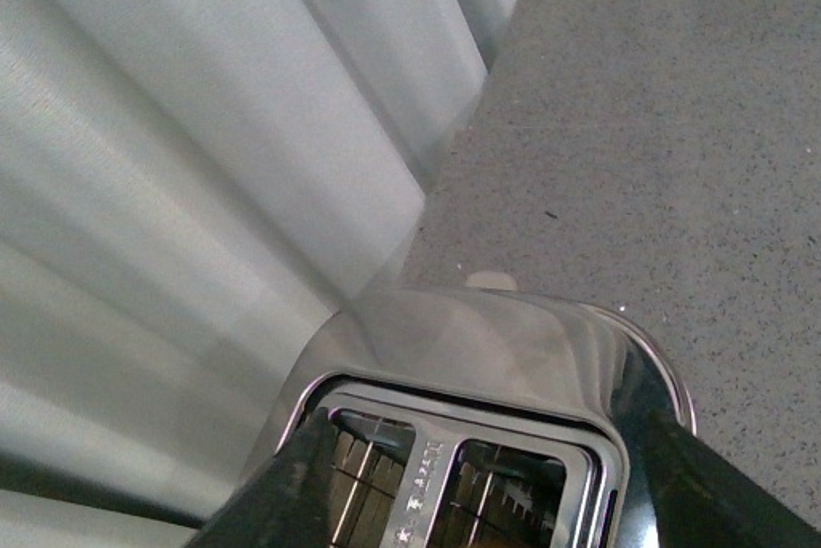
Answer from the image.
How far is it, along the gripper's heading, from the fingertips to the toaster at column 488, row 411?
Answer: 8.7 cm
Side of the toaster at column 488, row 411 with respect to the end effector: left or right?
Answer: right
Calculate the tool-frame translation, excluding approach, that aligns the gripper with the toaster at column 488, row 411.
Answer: 1.4 cm to the right, then 7.4 cm down
